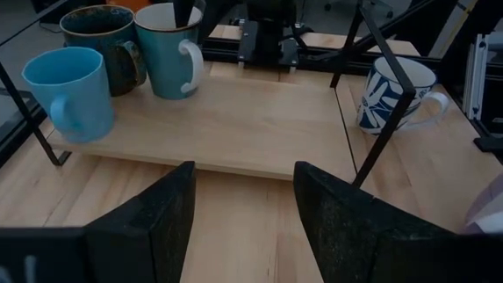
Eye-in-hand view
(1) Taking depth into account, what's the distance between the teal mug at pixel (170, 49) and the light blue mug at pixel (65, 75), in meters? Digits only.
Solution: 0.138
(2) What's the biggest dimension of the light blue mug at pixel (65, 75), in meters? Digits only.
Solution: 0.120
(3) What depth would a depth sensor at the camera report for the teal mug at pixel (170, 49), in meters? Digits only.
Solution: 0.374
